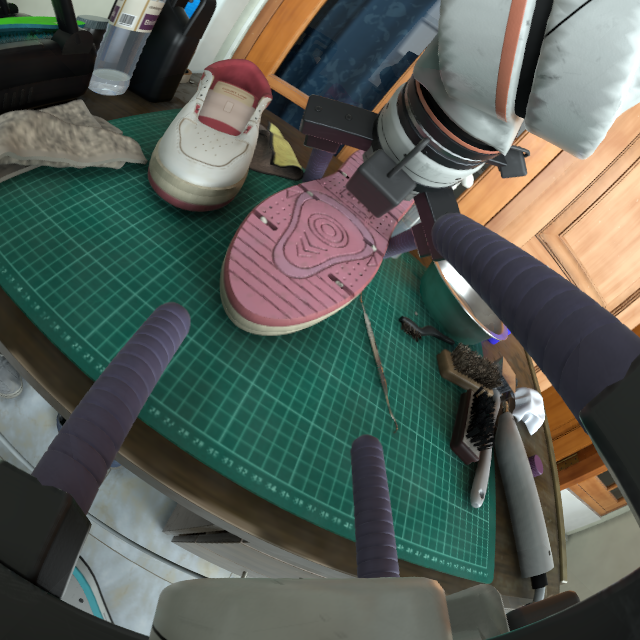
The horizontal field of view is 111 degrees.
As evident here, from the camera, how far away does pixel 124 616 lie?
44.2 centimetres

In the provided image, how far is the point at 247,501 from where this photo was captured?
0.544 ft

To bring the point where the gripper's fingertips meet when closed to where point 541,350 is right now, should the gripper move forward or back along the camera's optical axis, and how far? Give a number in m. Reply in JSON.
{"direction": "back", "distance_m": 0.092}

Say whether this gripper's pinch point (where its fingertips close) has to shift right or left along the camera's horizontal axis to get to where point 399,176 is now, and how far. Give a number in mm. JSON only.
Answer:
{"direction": "right", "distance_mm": 42}

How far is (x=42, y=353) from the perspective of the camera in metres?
0.140

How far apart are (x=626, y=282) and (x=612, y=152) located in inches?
14.51

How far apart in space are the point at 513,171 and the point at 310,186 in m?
0.165

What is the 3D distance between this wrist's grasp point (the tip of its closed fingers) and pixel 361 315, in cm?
19.9

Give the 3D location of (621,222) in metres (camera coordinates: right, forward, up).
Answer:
(0.764, 0.566, 0.247)

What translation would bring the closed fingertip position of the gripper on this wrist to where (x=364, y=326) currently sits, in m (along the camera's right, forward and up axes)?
(0.041, 0.186, 0.003)

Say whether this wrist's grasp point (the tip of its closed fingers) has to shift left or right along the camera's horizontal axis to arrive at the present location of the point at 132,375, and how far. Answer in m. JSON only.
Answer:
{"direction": "left", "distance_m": 0.060}

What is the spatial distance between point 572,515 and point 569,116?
81.98 inches

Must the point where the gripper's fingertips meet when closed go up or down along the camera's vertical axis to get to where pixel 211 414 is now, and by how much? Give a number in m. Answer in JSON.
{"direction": "down", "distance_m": 0.047}

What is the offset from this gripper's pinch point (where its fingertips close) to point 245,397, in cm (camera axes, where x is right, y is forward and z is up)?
(-5.1, 6.4, -4.1)

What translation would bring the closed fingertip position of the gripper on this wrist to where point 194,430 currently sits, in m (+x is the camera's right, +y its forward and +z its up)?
(-0.075, 0.031, -0.054)

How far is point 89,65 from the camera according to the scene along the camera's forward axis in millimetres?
243

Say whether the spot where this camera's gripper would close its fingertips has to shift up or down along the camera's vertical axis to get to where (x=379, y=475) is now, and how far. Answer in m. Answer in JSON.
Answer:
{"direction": "down", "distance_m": 0.064}

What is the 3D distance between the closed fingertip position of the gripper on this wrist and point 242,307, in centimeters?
8.7

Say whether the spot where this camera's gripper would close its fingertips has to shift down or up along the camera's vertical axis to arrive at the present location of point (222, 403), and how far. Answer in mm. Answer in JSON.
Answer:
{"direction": "down", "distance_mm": 42}

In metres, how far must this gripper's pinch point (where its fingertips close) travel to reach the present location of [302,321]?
0.083
